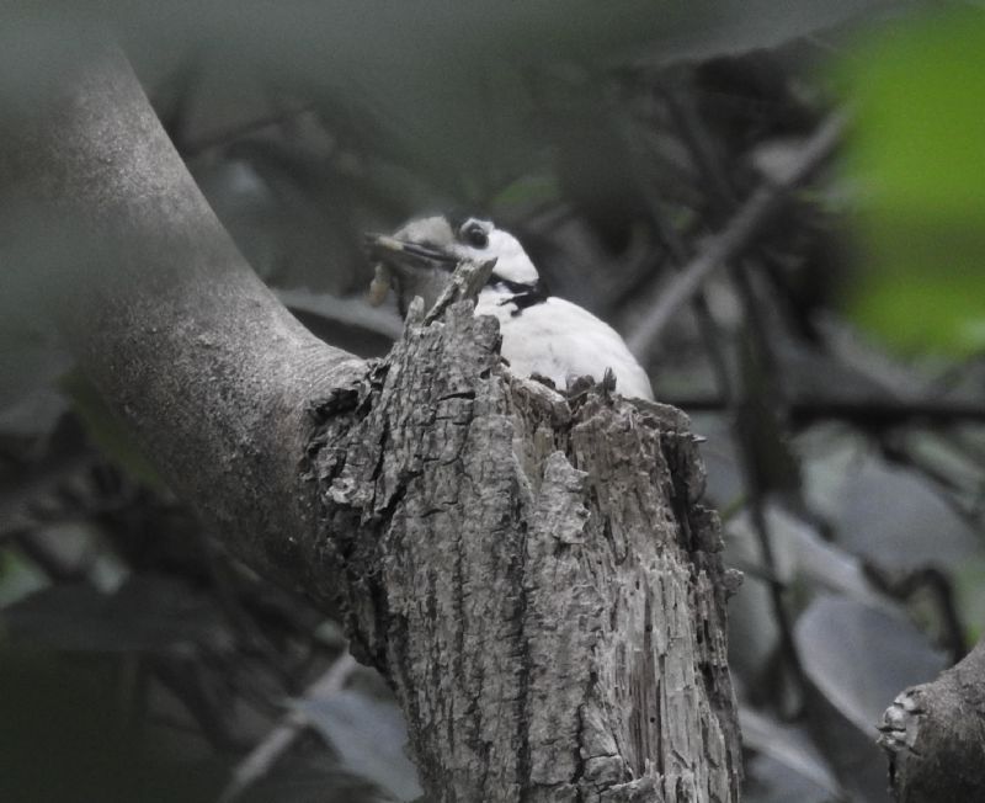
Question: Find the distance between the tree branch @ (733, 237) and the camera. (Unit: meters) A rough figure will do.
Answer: 0.87 m

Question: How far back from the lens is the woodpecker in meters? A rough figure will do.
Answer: 0.70 m

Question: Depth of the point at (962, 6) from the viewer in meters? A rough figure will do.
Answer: 0.30 m

